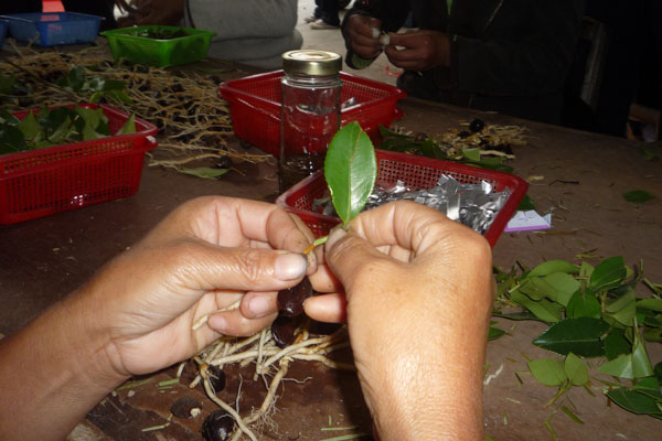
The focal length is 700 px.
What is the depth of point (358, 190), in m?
0.555
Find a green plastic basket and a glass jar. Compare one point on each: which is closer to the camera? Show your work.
Green plastic basket: at (159, 49), depth ≈ 126.5 cm
Glass jar: at (307, 113), depth ≈ 82.0 cm
Compare the depths: 82.0 < 126.5
Answer: glass jar
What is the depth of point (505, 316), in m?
0.666
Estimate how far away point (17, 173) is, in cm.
72.1
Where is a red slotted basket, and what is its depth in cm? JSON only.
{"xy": [410, 179], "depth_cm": 79.8}
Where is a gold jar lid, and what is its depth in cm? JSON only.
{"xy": [311, 62], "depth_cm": 72.6}
